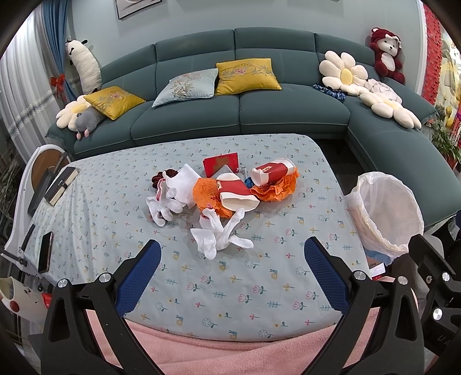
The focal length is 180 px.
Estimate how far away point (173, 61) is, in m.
1.20
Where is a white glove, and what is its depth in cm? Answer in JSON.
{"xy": [160, 204], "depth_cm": 38.4}
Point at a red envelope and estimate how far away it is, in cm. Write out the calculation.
Position in the image: (212, 164)
Edges: (204, 168), (238, 162)
Size in pixels = sqrt((238 - 204)^2 + (168 - 162)^2) = 35 px
Real size: about 9.2 cm
Distance = focal length * real size / size in pixels = 180 * 9.2 / 35 = 47.3 cm
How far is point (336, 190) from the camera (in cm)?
40.1
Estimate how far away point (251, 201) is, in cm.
36.7
